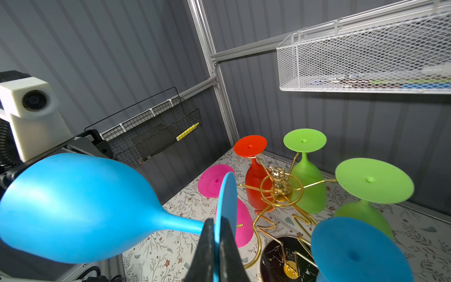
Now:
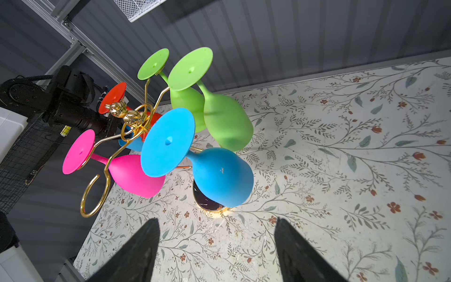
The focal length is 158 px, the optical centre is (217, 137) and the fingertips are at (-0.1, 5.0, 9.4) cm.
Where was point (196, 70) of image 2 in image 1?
[377, 184]
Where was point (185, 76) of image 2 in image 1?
[362, 183]
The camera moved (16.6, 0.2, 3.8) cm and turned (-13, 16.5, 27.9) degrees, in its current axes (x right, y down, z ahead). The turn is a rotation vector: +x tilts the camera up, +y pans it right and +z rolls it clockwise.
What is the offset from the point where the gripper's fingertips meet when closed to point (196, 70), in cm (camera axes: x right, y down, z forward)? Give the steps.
Same point in image 1: (377, 184)
Lens distortion: small
Corrected for the turn = (377, 184) rotated by (13, -16.5, -27.9) degrees = (301, 88)
Disparity in x = 301 - 196 = 105 px
Pixels from centre = 301 - 217 = 84 px
Depth = (focal length × move right - pixels from centre × move ahead) / disparity = (158 × 16.6 - 84 × 3.8) / 105 = (2622.8 - 319.2) / 105 = 2303.6 / 105 = 21.9 cm
Right of the camera ≈ -2.8 cm
Down from the camera ≈ -8.7 cm
Offset = (right, down, depth) - fingertips = (-2.8, -8.7, 21.9) - (-0.1, 5.0, 9.4) = (-2.7, -13.7, 12.5) cm
Between the fingers? no
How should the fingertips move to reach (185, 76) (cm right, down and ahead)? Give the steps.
Same point in image 1: (362, 183)
Lens distortion: small
Corrected for the turn = (362, 183) rotated by (13, -16.5, -27.9) degrees = (292, 92)
Disparity in x = 292 - 185 = 107 px
Pixels from centre = 292 - 217 = 75 px
Depth = (focal length × move right - pixels from centre × move ahead) / disparity = (158 × 16.6 - 75 × 3.8) / 107 = (2622.8 - 285) / 107 = 2337.8 / 107 = 21.8 cm
Right of the camera ≈ -4.4 cm
Down from the camera ≈ -7.9 cm
Offset = (right, down, depth) - fingertips = (-4.4, -7.9, 21.8) - (-0.1, 5.0, 9.4) = (-4.3, -12.9, 12.4) cm
Between the fingers? no
